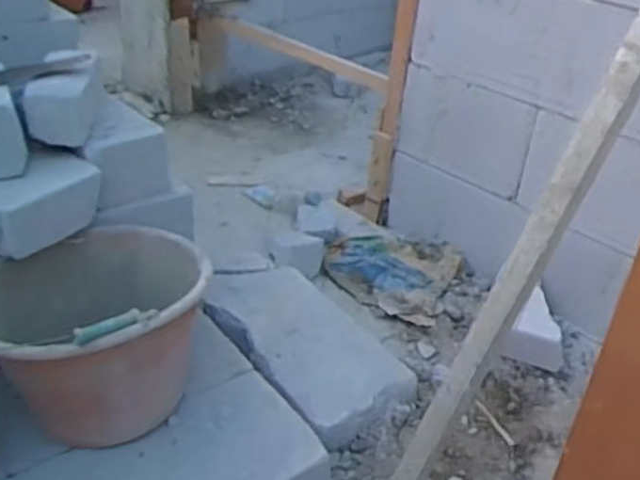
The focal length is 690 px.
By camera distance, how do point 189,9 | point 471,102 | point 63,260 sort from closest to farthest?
1. point 63,260
2. point 471,102
3. point 189,9

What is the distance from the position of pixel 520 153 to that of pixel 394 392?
54.5cm

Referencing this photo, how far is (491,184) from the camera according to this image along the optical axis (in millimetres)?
1425

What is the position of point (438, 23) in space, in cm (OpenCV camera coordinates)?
(23.9, -44.0, 139.1)

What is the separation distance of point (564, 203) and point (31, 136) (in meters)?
0.700

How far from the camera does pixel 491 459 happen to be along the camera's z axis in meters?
1.071

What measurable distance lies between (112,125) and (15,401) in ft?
1.492

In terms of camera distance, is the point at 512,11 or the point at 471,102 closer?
the point at 512,11

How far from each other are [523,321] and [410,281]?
0.264m

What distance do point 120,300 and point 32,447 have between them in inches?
11.42

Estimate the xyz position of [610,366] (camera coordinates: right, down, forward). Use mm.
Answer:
(177, 77, 414)

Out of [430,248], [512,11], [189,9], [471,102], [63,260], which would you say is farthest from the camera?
[189,9]

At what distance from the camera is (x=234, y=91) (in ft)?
7.724

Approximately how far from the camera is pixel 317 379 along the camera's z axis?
42.36 inches

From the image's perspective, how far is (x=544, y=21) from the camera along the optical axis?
1.212 meters

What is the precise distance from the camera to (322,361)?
1.107 meters

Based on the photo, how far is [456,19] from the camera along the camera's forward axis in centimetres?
135.2

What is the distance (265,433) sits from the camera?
934 millimetres

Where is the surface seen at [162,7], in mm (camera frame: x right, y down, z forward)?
(-467, -691, 2069)

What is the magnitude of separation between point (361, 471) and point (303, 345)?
220mm

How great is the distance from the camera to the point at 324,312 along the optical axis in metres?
1.183

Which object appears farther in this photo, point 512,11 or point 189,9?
point 189,9

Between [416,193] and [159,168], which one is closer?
[159,168]
